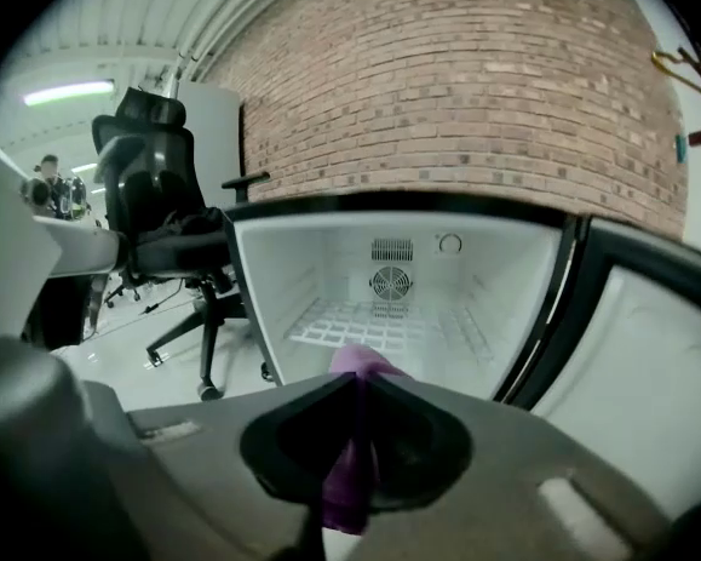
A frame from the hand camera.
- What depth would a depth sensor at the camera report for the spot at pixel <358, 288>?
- Its depth is about 17.3 inches.
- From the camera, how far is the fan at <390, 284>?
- I'd say 15.8 inches.
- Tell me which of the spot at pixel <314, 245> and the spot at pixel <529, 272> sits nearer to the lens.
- The nearer one is the spot at pixel <529, 272>.
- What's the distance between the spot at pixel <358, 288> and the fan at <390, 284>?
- About 3.1 inches, straight-line.
